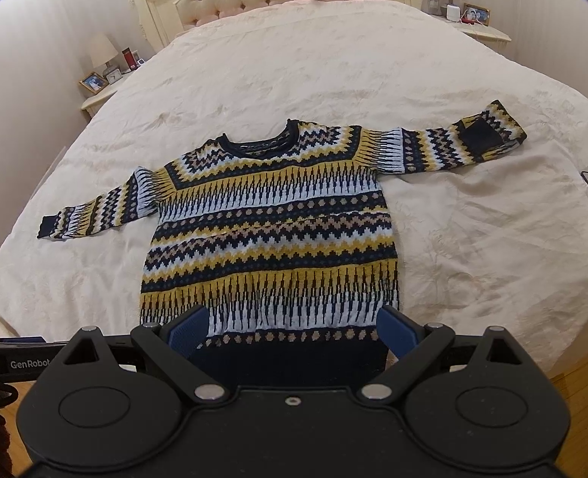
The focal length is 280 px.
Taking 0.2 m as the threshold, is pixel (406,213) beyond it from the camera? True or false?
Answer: True.
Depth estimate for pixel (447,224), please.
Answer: Close to 37.6 cm.
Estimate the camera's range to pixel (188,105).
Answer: Roughly 70.7 cm.
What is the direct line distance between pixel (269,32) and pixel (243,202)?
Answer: 102.6 cm
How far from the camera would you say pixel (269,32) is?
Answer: 100.7 cm.
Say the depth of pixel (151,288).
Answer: Close to 38.8 cm.
